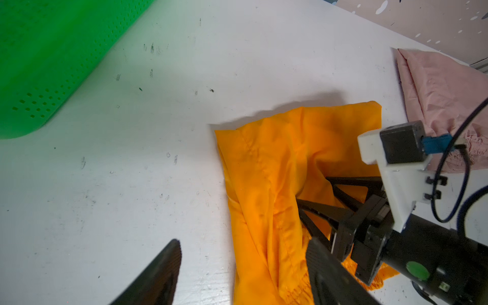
Query: From the jaws, how far left or right is the orange shorts near (x=263, y=172)?
(A) 2.9 cm to the left
(B) 2.9 cm to the right
Result: B
Query: Looking down the gripper's axis, how far ahead of the tips is the orange shorts near (x=263, y=172)?
(A) 32.7 cm
(B) 12.3 cm
(C) 20.1 cm
(D) 53.4 cm
Result: B
